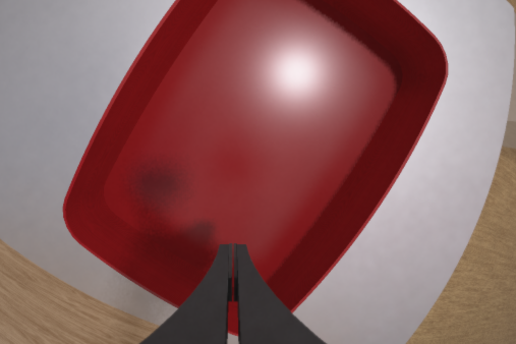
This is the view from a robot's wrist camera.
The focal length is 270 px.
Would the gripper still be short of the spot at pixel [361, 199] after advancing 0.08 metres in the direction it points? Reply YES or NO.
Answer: NO
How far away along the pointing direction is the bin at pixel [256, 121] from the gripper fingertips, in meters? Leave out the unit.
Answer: 0.106
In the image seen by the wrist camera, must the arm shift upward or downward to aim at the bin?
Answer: up
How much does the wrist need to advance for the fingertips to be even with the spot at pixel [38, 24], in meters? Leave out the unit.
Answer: 0.114
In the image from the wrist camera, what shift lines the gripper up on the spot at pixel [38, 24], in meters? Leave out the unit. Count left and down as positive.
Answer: 0.245, -0.208
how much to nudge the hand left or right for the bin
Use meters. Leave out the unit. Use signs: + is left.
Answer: -0.023
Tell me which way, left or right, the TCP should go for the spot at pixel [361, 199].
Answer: right
